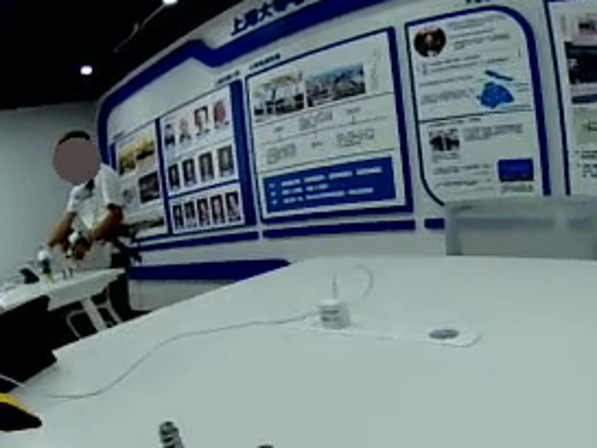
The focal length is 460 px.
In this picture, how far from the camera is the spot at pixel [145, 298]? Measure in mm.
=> Roughly 4601 millimetres.
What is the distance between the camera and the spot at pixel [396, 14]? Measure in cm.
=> Roughly 237.4 centimetres.
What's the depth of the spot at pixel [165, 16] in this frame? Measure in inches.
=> Roughly 138.8 inches.
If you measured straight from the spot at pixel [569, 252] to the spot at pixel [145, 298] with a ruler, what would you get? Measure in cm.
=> Roughly 429.6 centimetres.
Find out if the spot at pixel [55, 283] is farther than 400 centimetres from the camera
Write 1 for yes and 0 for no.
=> 0
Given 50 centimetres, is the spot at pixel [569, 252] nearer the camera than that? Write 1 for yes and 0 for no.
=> 0
